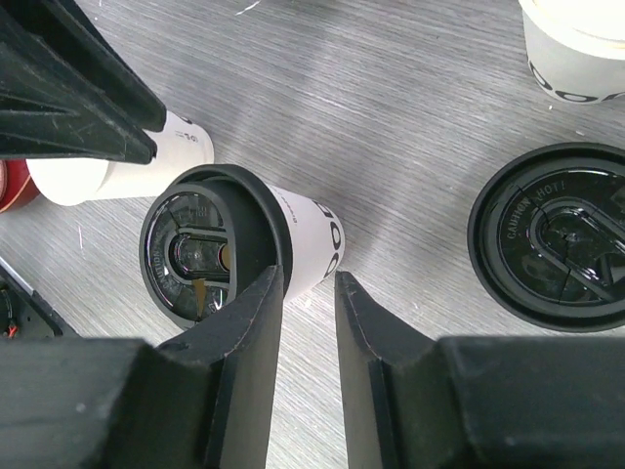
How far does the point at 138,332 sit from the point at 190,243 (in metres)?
0.246

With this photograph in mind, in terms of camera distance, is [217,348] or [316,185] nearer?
[217,348]

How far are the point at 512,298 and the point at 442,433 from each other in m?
0.173

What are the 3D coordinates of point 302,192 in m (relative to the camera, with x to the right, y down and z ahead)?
(-0.009, -0.031, 0.292)

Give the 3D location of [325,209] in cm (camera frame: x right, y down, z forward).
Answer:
(0.8, -1.7, 26.3)

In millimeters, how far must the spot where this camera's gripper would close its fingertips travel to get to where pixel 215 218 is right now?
54

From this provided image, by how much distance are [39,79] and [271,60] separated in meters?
0.186

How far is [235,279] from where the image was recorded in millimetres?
162

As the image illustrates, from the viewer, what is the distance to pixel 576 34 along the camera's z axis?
11.8cm

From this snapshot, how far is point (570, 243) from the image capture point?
0.169 m

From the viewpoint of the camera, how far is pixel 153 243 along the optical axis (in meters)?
0.190

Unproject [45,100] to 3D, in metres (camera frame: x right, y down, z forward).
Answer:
(-0.110, -0.055, 0.154)

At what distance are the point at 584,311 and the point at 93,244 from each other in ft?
1.400

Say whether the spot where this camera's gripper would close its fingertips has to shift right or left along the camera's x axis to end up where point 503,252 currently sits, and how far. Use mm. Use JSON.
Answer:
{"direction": "right", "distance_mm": 91}

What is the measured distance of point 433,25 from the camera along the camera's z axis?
0.246 meters

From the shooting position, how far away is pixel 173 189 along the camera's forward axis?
0.595 feet

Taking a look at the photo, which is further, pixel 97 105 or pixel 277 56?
pixel 277 56

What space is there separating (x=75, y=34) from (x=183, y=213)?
8.6cm

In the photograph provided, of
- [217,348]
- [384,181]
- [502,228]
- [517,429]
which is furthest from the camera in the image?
[384,181]

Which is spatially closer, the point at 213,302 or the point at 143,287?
the point at 213,302

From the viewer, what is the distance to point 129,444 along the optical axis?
0.036m

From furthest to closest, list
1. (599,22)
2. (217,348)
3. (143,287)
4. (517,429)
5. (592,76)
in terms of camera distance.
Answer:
(143,287)
(592,76)
(599,22)
(217,348)
(517,429)

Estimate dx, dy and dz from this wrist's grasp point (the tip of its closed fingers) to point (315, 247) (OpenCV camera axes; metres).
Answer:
(0.004, -0.010, 0.061)

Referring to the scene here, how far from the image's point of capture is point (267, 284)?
122mm

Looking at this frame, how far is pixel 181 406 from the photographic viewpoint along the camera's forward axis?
0.049 m

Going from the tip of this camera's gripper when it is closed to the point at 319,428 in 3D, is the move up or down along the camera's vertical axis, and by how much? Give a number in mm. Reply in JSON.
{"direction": "down", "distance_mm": 132}

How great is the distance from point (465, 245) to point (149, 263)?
0.186 m
